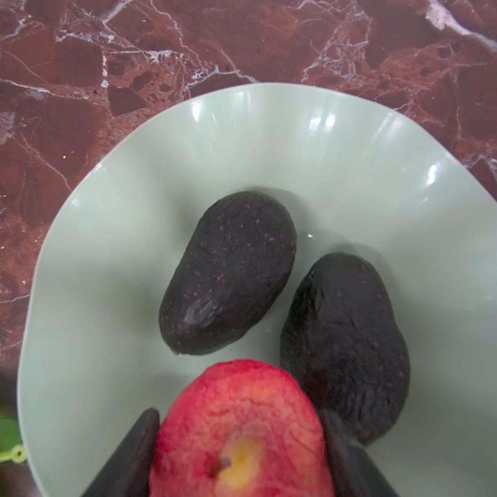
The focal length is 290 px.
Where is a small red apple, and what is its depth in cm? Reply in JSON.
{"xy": [241, 454], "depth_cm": 7.7}
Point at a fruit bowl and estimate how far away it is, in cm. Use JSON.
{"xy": [380, 197], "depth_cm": 16.3}
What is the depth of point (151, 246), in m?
0.17
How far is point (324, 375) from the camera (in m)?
0.13
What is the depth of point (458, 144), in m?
0.22
